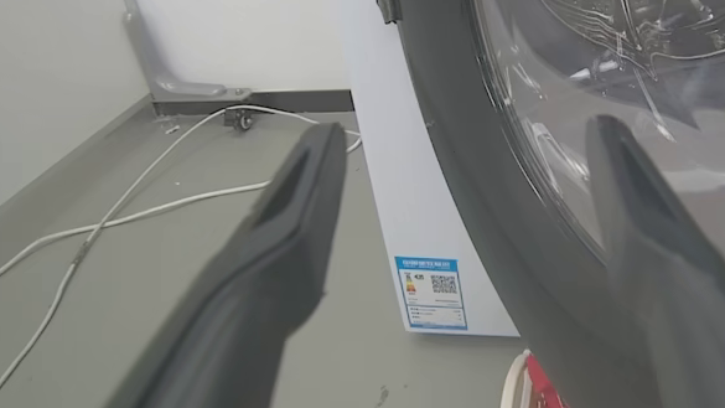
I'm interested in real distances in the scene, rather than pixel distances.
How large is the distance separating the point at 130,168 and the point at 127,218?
0.580 feet

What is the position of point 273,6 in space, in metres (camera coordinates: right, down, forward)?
(-0.175, -0.380, 1.189)

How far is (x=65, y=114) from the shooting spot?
1.186 m

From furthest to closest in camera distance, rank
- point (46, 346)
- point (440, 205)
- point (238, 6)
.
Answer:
point (238, 6) → point (46, 346) → point (440, 205)

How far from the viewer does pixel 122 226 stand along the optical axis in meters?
1.127

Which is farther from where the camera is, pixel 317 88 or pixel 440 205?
pixel 317 88

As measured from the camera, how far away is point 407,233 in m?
0.647

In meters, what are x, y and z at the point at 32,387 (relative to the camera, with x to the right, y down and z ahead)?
(-0.398, 0.219, 0.881)

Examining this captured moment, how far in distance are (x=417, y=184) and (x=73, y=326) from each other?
1.931 feet

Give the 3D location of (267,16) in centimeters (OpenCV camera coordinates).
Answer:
(-18.8, -36.6, 121.0)

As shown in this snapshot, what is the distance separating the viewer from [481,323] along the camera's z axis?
0.700m

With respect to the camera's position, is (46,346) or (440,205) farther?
(46,346)

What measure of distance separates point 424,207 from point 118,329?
0.511 meters

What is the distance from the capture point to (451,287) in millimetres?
677

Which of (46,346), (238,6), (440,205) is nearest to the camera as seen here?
(440,205)

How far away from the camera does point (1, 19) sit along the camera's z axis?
41.24 inches

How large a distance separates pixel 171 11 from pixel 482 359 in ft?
3.101

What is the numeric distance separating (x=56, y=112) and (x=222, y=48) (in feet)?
1.025

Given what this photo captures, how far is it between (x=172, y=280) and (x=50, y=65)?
1.541 ft

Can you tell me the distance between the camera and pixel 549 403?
19.73 inches

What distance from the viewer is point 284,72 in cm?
128.8

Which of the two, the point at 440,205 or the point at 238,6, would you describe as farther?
the point at 238,6

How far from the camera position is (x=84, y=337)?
93.1 cm
